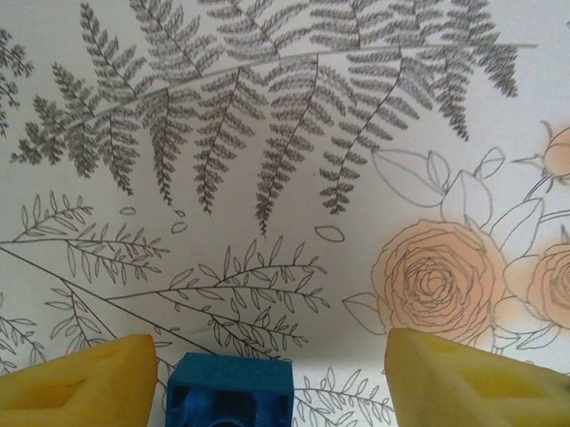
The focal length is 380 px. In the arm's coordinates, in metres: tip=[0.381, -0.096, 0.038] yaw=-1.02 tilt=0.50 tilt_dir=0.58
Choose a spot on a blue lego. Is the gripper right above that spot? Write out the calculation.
Blue lego: pixel (226, 400)
Where the gripper would land: (271, 328)
Offset right in the picture ≈ -0.011 m
Offset up in the picture ≈ -0.014 m
Picture right, in the arm's axes = (cos(yaw), sin(yaw)) = (cos(-1.02), sin(-1.02)) = (0.523, -0.852)
Picture up, in the arm's axes = (-sin(yaw), cos(yaw)) = (0.852, 0.523)
Move = offset right × picture right + offset up × picture up = -0.011 × (0.523, -0.852) + (-0.014) × (0.852, 0.523) = (-0.018, 0.002) m
Target = tip + move = (0.381, -0.096) + (-0.018, 0.002) = (0.363, -0.094) m
Distance to move = √((-0.018)² + 0.002²) = 0.018 m
Lined up (within 0.02 m)? 0.018 < 0.02, so yes
